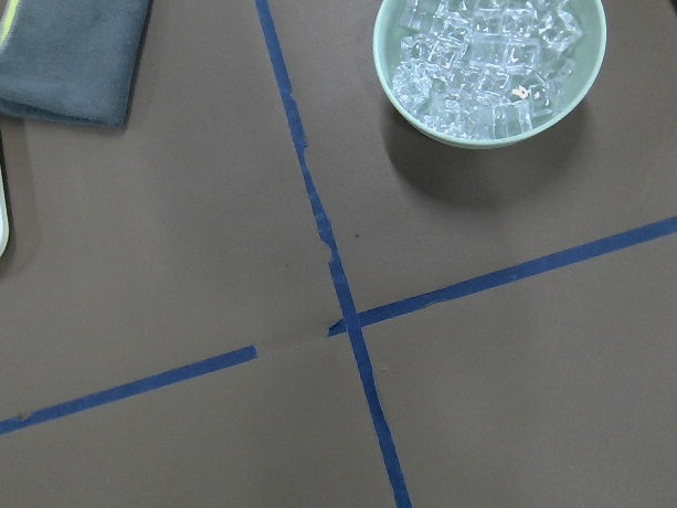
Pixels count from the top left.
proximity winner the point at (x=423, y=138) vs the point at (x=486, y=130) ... The point at (x=486, y=130)
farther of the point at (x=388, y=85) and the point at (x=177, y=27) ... The point at (x=177, y=27)
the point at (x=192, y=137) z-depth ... 39.2 cm
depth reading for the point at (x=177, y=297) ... 37.9 cm
